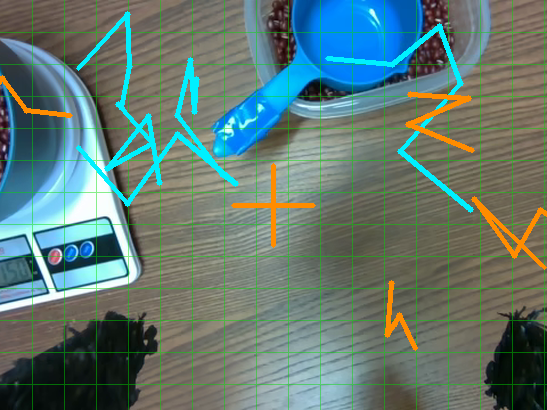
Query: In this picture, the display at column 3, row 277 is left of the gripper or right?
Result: Left
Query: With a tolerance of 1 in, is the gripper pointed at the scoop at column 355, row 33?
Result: No
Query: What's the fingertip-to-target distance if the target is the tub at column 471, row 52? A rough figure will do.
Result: Approx. 9 in
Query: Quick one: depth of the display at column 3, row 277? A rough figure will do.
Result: Approx. 12 in
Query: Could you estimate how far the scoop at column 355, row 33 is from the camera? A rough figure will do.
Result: Approx. 11 in
